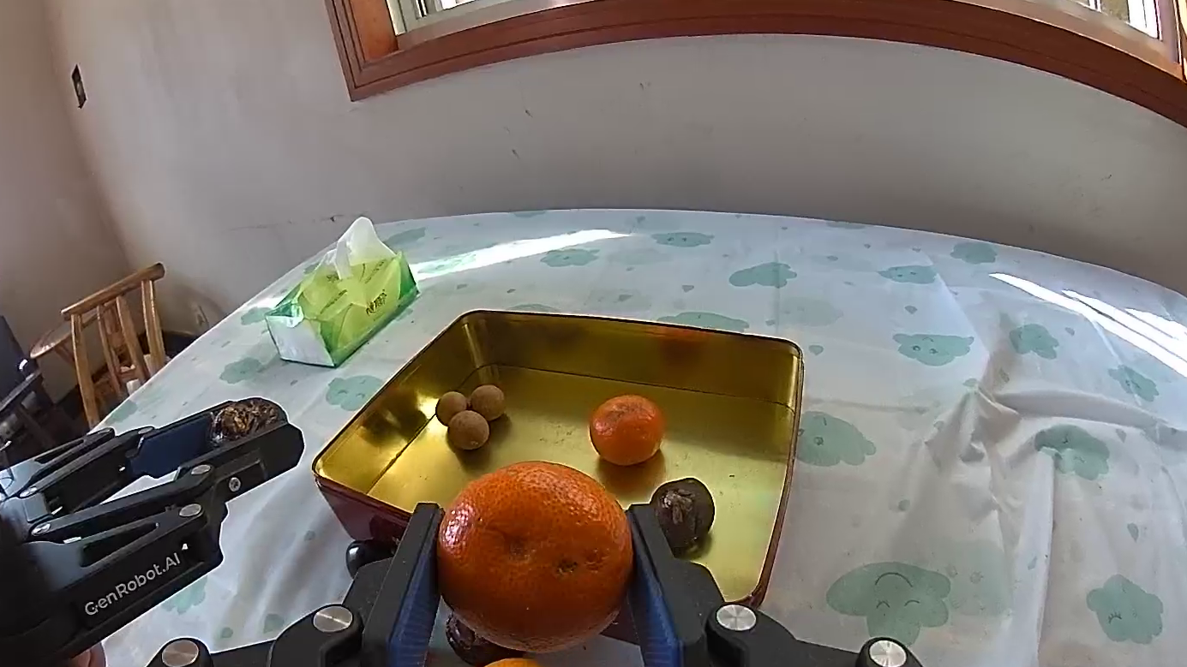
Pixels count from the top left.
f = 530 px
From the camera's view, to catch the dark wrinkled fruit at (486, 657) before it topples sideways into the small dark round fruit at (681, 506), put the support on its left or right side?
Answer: Right.
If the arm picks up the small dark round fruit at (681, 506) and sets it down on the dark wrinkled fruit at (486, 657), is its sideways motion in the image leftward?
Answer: Yes.
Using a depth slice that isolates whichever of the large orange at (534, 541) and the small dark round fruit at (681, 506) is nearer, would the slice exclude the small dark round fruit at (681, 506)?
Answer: Yes.
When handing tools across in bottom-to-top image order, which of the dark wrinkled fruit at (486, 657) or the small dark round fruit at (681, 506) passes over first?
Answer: The dark wrinkled fruit.
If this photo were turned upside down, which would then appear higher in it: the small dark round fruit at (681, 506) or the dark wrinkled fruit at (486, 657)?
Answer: The dark wrinkled fruit.
